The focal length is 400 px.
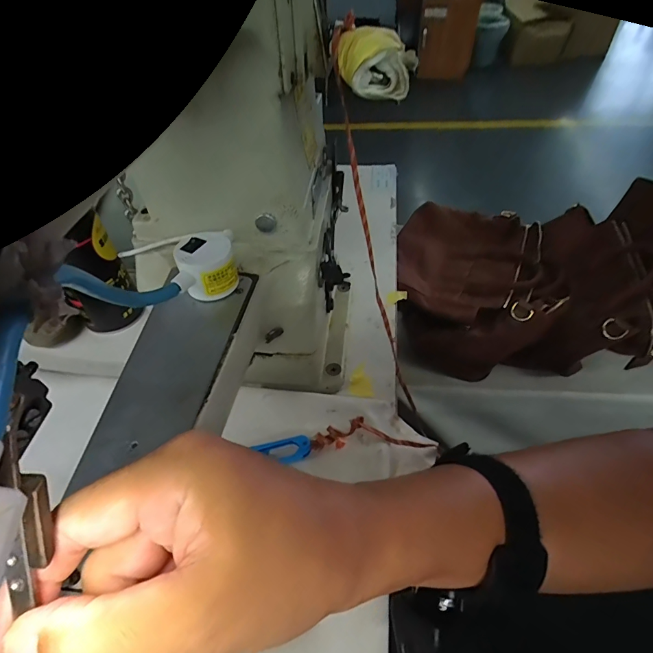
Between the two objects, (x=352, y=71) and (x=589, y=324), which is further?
(x=589, y=324)

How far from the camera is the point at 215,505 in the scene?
138mm

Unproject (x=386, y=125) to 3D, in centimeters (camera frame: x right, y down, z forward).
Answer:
(32.3, -107.9, 216.4)

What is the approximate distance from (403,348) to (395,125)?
6.196ft

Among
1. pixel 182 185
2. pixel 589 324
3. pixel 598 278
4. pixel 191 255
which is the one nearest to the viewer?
pixel 191 255

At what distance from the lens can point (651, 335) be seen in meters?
0.528

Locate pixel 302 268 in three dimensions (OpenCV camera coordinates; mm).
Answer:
(-18, -43, 302)

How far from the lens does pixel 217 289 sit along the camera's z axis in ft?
0.855

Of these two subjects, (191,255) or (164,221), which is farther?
(164,221)

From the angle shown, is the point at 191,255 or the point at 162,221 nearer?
the point at 191,255

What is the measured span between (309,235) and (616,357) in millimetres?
601

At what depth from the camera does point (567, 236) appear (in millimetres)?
674

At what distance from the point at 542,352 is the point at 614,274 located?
196mm

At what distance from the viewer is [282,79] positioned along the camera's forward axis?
220 millimetres

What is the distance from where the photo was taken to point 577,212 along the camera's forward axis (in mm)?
678

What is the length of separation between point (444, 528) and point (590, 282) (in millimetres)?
641

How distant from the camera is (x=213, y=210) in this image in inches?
11.48

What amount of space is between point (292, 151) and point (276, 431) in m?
0.224

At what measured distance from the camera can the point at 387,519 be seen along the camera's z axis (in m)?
0.171

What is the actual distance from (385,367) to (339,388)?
0.177ft

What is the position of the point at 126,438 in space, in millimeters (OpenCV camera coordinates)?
(-100, 56, 202)

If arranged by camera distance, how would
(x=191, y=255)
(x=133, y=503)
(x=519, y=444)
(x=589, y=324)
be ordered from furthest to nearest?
(x=519, y=444)
(x=589, y=324)
(x=191, y=255)
(x=133, y=503)

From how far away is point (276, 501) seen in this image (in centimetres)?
14.9
